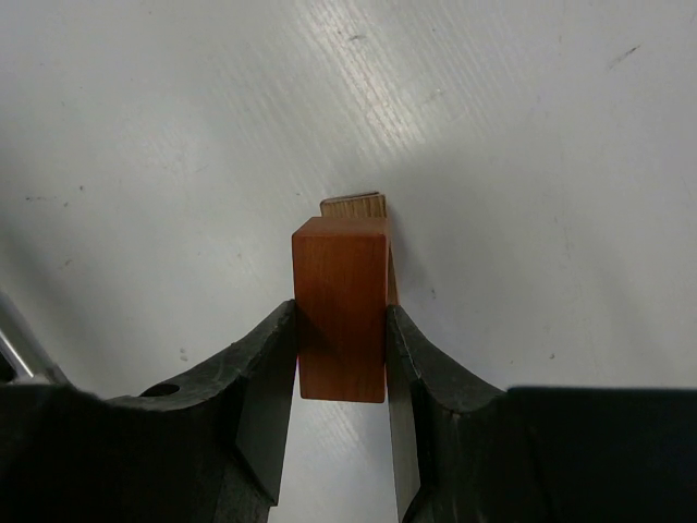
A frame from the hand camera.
Q1. Give the depth of the point at (635, 353) relative to the camera. Report lengths in centimeters.
A1. The point at (635, 353) sits about 23.8 cm away.

Q2. What's the distance to the point at (614, 36) from the camera position (centimeters)?
A2. Close to 20.7 cm.

Q3. How far into the scene is the point at (490, 120), counting from the camera (centimeters)?
A3. 22.1 cm or so.

Q4. Estimate the camera's range to the point at (591, 87). Report lengths in centimeters.
A4. That's 21.3 cm.

Q5. Find the distance between the point at (612, 214) and the camera. Report lengths in centimeters.
A5. Around 22.4 cm.

Q6. Compute the norm of the vector from the point at (635, 353) to the point at (612, 214). Report lengths in centimeters.
A6. About 8.1 cm apart.

Q7. How far from the camera would you say the point at (447, 258) is (centimeters)?
A7. It's about 23.8 cm away.

